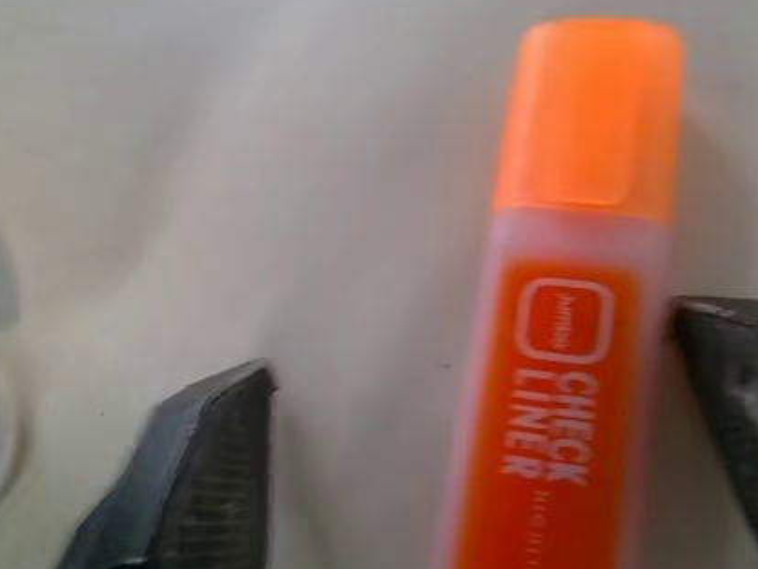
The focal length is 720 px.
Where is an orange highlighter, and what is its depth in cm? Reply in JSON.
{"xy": [567, 347], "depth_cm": 9.1}
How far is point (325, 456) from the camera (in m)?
0.106
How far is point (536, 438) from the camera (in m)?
0.088
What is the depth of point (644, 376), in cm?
9.1
